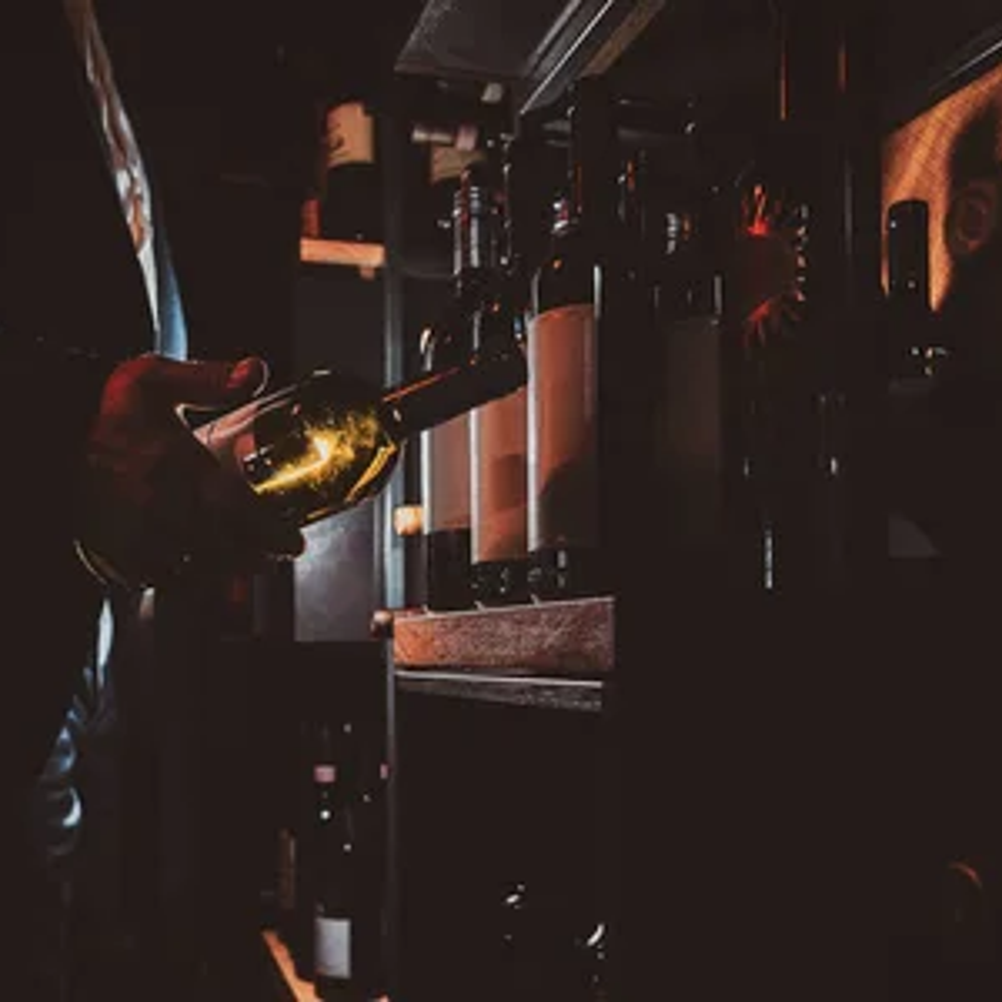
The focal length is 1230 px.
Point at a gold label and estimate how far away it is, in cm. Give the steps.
Location: (562, 429)
Endpoints: (562, 308), (562, 546)
Size in pixels = 546 - 308 = 238 px
True size ≈ 13.8 cm
Distance from the camera = focal length * true size / size in pixels = 1230 * 13.8 / 238 = 71.3 cm
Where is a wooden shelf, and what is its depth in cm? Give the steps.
Location: (509, 639)
Endpoints: (392, 642), (612, 636)
Size in pixels = sqrt((612 - 392)^2 + (642 - 636)^2) = 220 px
True size ≈ 12.6 cm
Distance from the camera = focal length * true size / size in pixels = 1230 * 12.6 / 220 = 70.4 cm
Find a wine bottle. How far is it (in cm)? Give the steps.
Location: (569, 359)
Endpoints: (556, 592), (596, 78)
Size in pixels = sqrt((596 - 556)^2 + (592 - 78)^2) = 516 px
True size ≈ 30.3 cm
Distance from the camera = focal length * true size / size in pixels = 1230 * 30.3 / 516 = 72.2 cm
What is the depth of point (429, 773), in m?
0.986
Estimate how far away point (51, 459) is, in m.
0.866
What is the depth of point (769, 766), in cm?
59.1
